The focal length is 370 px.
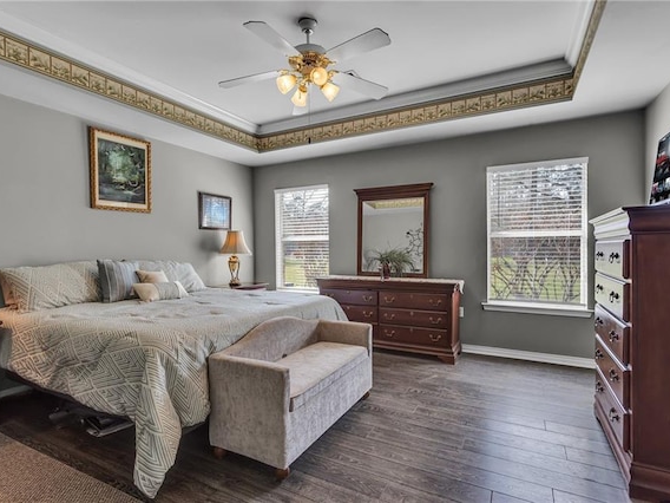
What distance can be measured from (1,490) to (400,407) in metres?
2.43

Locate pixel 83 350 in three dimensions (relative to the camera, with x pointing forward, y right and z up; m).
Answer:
(2.17, -1.52, -0.59)

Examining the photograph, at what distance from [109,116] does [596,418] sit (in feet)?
15.9

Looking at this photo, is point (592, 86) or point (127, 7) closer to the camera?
point (127, 7)

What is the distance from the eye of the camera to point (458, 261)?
4.39m

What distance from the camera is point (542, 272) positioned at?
158 inches

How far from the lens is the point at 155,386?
184 cm

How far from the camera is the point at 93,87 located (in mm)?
3042

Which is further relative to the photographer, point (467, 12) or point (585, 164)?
point (585, 164)

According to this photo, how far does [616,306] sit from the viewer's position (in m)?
2.14

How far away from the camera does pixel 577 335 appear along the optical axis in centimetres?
383

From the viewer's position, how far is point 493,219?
4227mm

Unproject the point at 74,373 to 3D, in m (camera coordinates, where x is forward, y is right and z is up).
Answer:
(2.20, -1.59, -0.74)

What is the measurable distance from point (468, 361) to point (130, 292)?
3.49 m

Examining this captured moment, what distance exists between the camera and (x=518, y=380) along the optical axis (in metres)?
3.42

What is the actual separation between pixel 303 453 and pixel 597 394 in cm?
209

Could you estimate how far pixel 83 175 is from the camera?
358 cm

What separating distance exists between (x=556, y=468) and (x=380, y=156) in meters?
3.74

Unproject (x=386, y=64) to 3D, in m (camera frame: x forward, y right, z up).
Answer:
(3.24, 0.45, 1.64)

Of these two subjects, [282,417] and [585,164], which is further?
[585,164]

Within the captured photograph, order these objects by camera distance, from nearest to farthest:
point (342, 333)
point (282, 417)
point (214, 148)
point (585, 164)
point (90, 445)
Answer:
1. point (282, 417)
2. point (90, 445)
3. point (342, 333)
4. point (585, 164)
5. point (214, 148)

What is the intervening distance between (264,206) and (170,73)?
258 cm

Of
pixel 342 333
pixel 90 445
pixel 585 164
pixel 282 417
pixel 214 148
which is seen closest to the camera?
pixel 282 417
